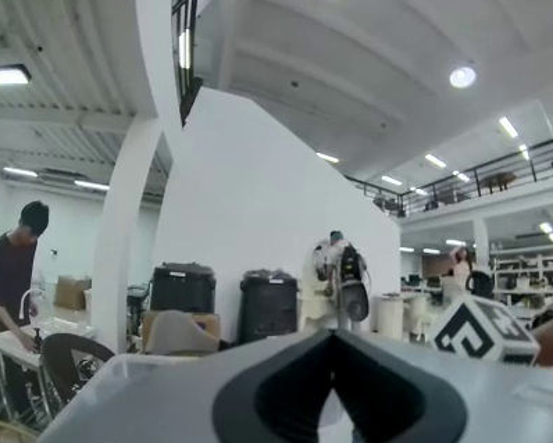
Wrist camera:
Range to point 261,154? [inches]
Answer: Roughly 121.1 in
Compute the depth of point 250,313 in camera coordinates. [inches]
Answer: Roughly 74.7 in
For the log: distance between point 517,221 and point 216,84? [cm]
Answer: Roughly 801.4 cm
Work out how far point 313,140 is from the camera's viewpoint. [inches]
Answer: Roughly 305.3 in
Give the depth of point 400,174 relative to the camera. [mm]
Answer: Roughly 8026 mm
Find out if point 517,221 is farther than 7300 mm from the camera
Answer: No
